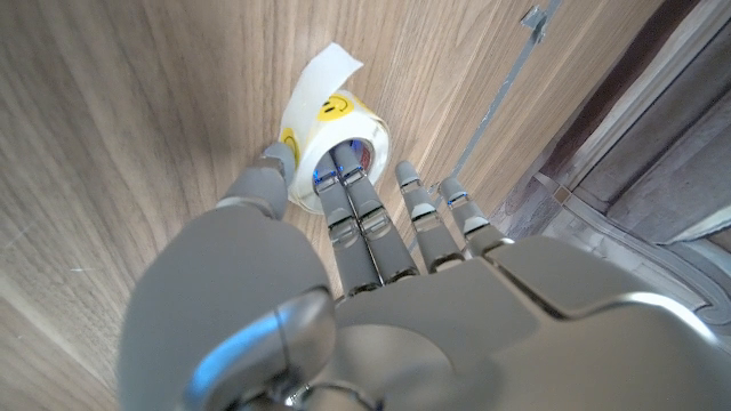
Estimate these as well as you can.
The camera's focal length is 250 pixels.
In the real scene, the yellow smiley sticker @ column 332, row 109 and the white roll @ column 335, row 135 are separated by 13 mm, point to point.
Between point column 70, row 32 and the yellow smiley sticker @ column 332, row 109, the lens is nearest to point column 70, row 32.
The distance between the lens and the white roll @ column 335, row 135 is 134 mm.
